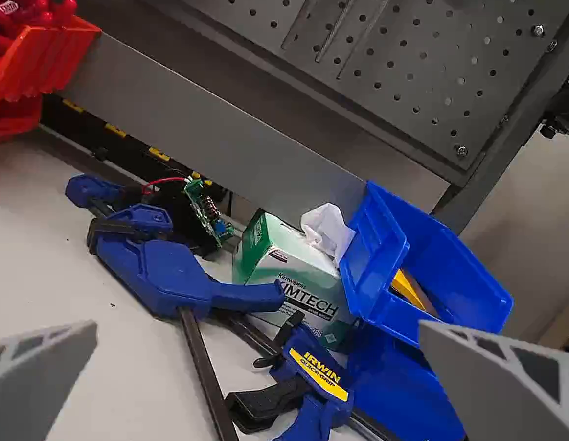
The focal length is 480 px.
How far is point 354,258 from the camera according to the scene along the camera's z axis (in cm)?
43.9

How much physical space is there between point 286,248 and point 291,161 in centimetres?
9.9

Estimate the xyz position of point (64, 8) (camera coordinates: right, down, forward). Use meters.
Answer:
(-0.188, -0.182, 0.378)

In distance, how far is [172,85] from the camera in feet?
1.547

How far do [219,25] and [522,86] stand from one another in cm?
33.6

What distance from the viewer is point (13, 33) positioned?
0.341 meters

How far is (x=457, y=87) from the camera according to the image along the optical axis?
506 mm

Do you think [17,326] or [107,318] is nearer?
[17,326]

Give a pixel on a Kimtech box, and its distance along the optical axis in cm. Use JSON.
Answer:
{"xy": [291, 289], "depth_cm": 45.6}

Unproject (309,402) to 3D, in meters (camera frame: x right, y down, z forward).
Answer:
(0.019, 0.138, 0.358)

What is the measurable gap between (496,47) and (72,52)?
1.425 ft

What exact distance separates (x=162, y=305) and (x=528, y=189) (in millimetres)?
551

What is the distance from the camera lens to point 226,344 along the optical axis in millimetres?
394

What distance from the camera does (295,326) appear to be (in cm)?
43.7

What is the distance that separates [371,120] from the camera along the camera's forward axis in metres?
0.519

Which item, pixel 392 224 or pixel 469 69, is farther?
pixel 469 69

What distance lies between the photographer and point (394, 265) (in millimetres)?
347

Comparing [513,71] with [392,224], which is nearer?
[392,224]
